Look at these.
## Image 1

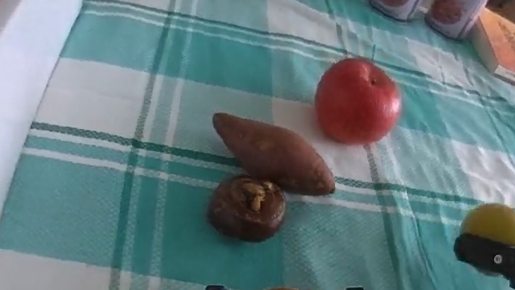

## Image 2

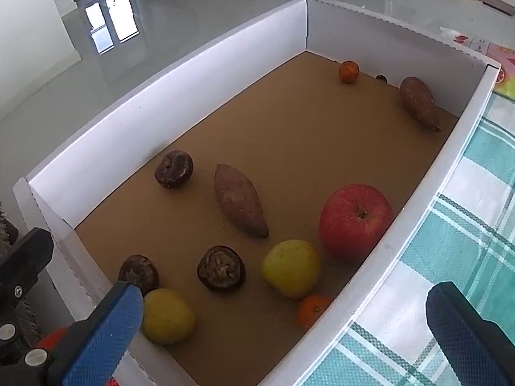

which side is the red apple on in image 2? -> Right
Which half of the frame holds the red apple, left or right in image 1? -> Right
